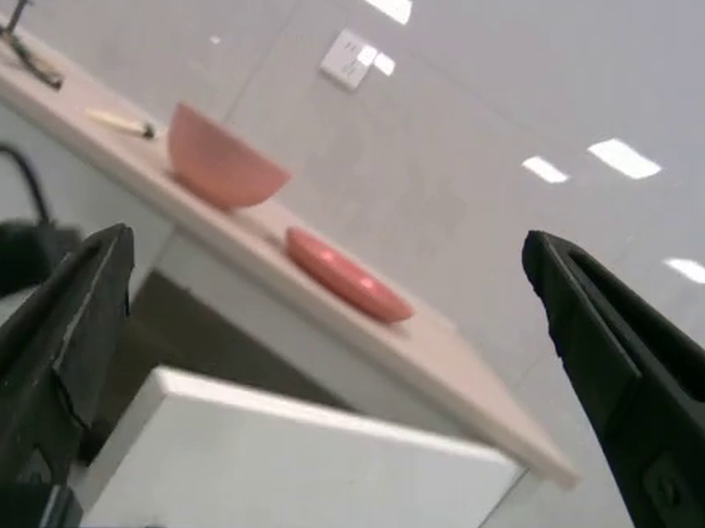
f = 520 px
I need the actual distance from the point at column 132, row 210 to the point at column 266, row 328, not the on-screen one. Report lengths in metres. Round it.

0.17 metres.

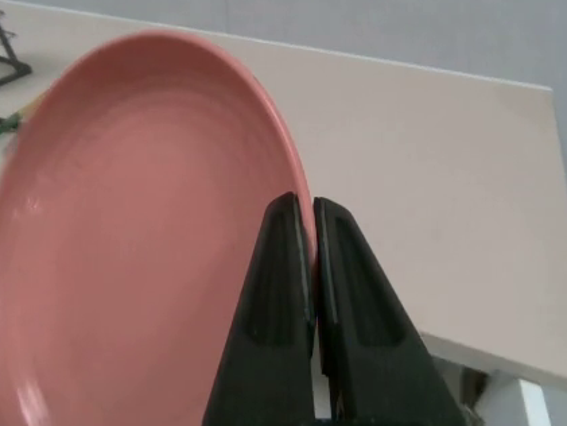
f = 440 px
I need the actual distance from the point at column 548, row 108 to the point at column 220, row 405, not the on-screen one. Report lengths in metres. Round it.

0.85 metres.

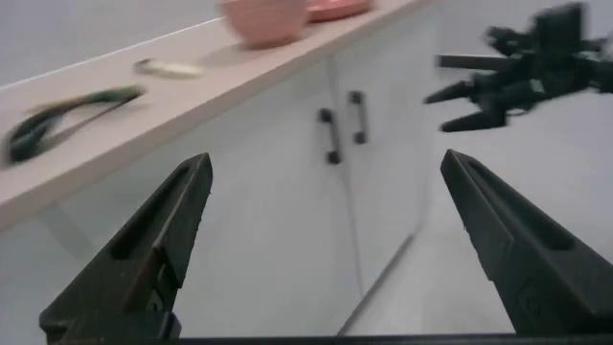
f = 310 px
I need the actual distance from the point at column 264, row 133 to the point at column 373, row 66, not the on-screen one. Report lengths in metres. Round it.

0.28 metres.

